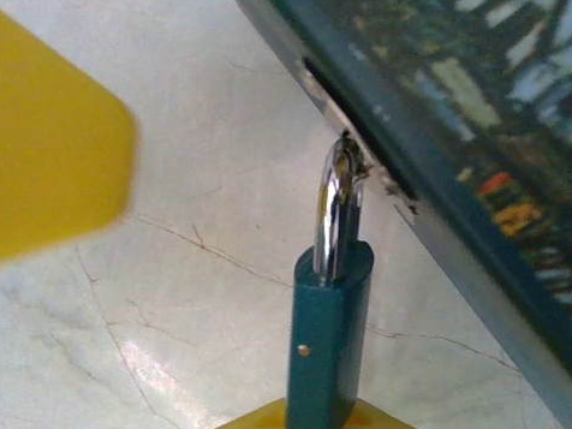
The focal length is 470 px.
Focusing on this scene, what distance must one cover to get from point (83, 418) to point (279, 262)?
80mm

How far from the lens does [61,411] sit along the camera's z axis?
0.480ft

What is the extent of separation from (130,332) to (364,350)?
71mm

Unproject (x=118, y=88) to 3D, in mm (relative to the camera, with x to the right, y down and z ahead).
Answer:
(-53, -40, 155)

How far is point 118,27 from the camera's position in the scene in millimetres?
158

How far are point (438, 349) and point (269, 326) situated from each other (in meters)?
0.045

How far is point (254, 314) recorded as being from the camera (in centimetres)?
13.2

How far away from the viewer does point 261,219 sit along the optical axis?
0.135 meters

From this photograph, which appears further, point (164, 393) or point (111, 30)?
point (111, 30)

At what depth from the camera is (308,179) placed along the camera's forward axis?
13.2 centimetres

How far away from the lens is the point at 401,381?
117 millimetres

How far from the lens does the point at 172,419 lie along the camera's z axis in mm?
135

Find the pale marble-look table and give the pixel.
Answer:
(107,352)

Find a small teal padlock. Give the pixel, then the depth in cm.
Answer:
(329, 340), 6.5 cm

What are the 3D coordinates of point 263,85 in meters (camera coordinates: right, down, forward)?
(-0.006, -0.037, 0.140)

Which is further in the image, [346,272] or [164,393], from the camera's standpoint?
[164,393]

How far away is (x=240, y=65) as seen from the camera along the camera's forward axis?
0.143 metres

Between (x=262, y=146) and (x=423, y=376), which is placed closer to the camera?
(x=423, y=376)

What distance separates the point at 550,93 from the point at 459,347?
8.3 cm
